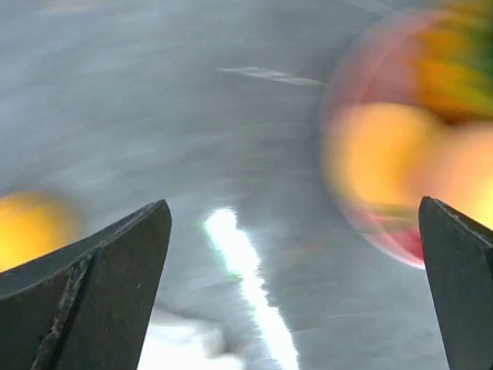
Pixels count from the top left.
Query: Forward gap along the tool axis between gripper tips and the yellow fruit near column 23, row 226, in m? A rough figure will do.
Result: 0.08
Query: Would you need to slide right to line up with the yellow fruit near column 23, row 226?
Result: Nope
